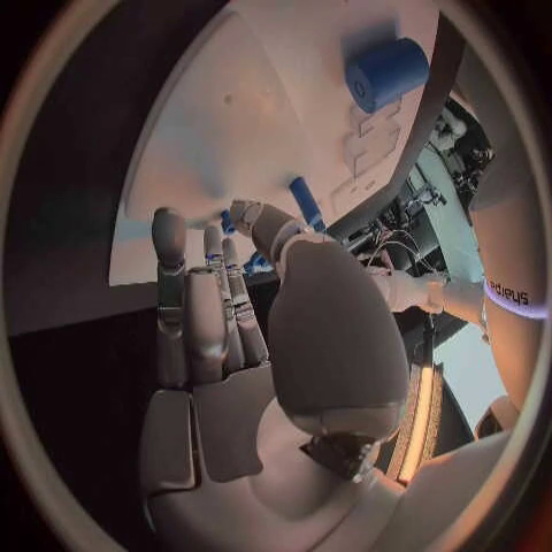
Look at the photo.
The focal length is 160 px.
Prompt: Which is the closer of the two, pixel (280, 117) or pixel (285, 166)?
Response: pixel (280, 117)

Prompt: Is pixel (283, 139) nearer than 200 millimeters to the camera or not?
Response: yes

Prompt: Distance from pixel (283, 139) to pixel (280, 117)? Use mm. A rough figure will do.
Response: 17 millimeters

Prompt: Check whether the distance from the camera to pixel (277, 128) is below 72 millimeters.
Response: no

